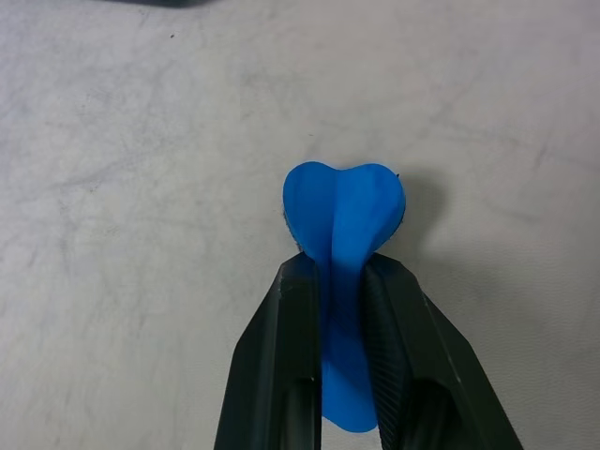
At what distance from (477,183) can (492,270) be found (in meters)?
0.026

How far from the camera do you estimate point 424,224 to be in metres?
0.112

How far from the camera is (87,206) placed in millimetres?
134

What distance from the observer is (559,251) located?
104 millimetres

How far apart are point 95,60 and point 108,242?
0.232 ft

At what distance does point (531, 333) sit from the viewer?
0.101m

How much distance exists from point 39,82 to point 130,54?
4.0 cm

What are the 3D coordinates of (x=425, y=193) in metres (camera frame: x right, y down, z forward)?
(0.040, -0.010, 0.114)

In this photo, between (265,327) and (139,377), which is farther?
(139,377)

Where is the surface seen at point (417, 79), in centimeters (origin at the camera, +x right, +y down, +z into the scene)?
(4.0, -4.7, 11.9)

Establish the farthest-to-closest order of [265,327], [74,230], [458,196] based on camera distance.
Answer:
[74,230] → [458,196] → [265,327]

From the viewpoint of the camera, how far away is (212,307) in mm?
121

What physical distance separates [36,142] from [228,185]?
0.081 metres

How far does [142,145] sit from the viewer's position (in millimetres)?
134

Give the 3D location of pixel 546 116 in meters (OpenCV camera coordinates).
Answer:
(0.076, -0.033, 0.111)

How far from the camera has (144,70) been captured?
5.37 inches

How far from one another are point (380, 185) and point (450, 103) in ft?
0.159

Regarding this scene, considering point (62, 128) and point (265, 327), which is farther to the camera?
point (62, 128)

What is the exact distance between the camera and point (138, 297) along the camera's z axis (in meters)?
0.126

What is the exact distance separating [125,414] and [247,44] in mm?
132

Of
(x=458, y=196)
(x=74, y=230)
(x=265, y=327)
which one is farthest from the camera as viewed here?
(x=74, y=230)

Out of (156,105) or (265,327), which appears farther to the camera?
(156,105)

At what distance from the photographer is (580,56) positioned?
11.2 centimetres
